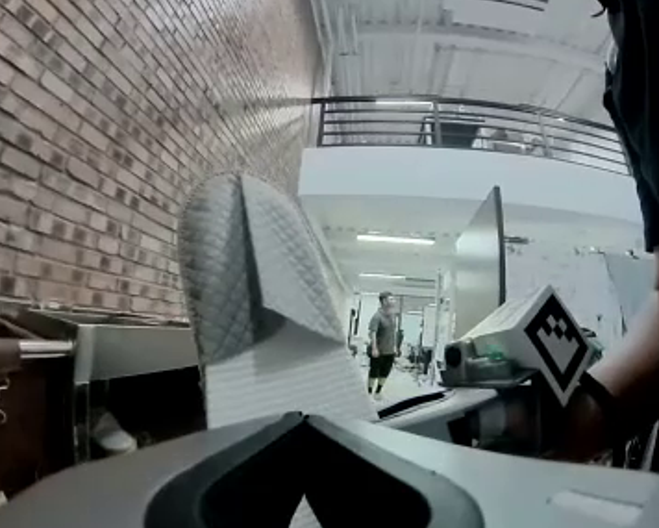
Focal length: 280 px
[request] Estimate how far from the lens the surface at 391,188 is. Answer in m. Answer in JSON.
[reply] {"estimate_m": 3.01}
[request] Quick one: depth of the surface at 278,37? Answer in m. Answer in JSON.
[reply] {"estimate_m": 2.17}
[request] If you stretched a string from the surface at 87,126 straight to the surface at 319,110, how long would it be? Answer in m. Answer in JSON.
[reply] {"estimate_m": 3.39}
[request] If I'm looking through this camera, how far away is the surface at 278,154? Answer in m. Answer in JSON.
[reply] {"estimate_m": 2.42}
[request] The surface at 406,104 or the surface at 87,126, which one's closer? Answer in JSON.
[reply] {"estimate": "surface at 87,126"}
